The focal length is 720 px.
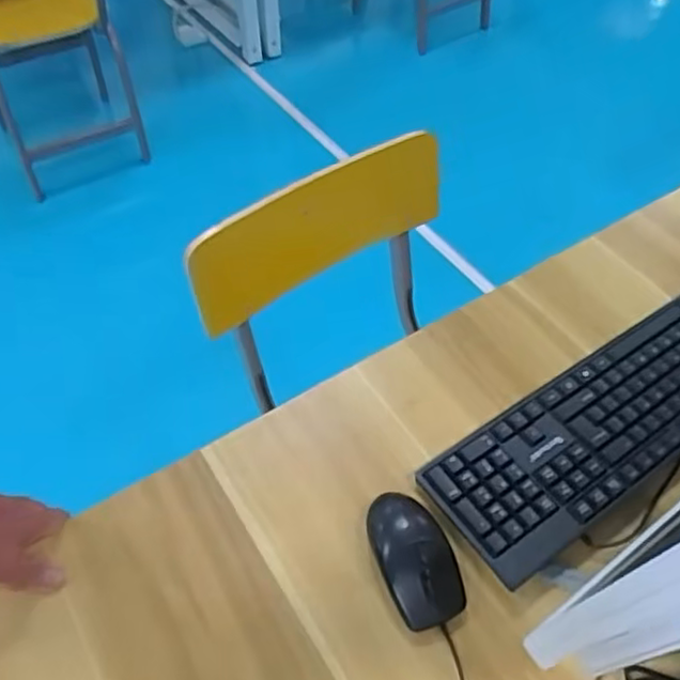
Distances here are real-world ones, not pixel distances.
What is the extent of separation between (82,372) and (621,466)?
6.041 ft

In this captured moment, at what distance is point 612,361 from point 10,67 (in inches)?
74.02

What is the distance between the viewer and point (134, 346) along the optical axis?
82.89 inches

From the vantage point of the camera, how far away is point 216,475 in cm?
65.9

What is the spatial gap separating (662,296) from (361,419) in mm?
371

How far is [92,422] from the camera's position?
2.126 metres

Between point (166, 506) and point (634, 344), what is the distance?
1.587 feet

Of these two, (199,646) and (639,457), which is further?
(639,457)

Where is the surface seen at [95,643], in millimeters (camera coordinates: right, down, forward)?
(-187, 232, 588)

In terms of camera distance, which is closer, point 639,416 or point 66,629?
point 66,629

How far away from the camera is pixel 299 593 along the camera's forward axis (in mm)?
606

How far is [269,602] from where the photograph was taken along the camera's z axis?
601mm

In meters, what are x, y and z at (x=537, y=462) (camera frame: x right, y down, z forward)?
(0.178, 0.109, 0.650)

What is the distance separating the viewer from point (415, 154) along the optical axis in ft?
2.898

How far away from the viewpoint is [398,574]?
2.001 ft

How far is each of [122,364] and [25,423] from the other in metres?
0.389

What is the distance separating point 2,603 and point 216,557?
167 millimetres

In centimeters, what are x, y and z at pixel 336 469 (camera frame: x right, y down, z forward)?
(-0.2, 11.6, 66.4)

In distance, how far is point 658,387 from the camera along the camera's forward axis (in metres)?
0.700

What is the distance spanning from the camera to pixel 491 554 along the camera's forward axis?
1.985 ft

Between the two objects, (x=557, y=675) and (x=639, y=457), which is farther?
(x=639, y=457)

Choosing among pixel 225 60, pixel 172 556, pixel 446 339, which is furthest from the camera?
pixel 225 60

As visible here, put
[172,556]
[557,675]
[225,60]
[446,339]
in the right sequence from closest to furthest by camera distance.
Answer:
[557,675], [172,556], [446,339], [225,60]
